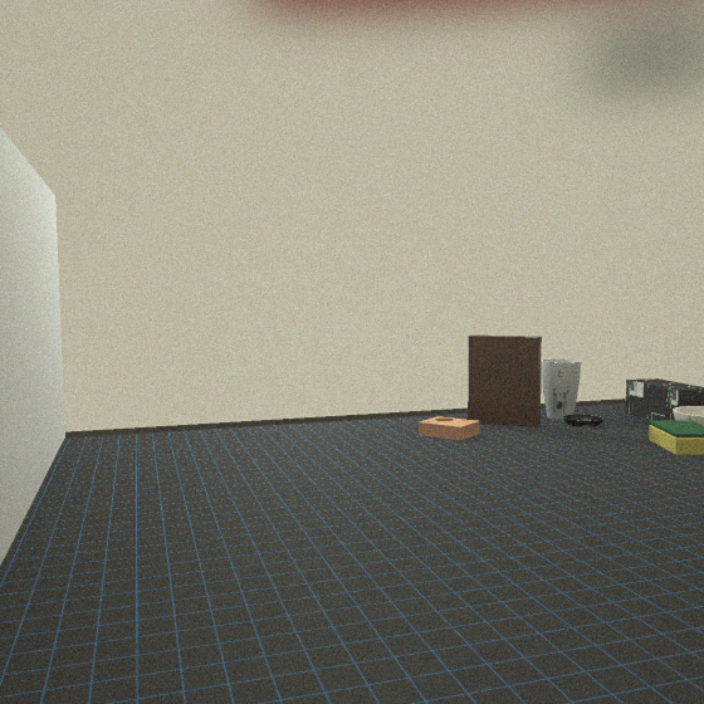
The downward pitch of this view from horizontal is 5 degrees.
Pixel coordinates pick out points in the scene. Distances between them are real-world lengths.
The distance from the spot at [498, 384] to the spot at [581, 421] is 15.3 centimetres.
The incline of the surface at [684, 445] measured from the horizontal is 89 degrees.
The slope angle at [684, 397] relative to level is 90 degrees.
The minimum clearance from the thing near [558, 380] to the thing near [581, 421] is 2.0 centimetres.
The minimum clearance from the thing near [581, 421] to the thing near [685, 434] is 12.1 centimetres.
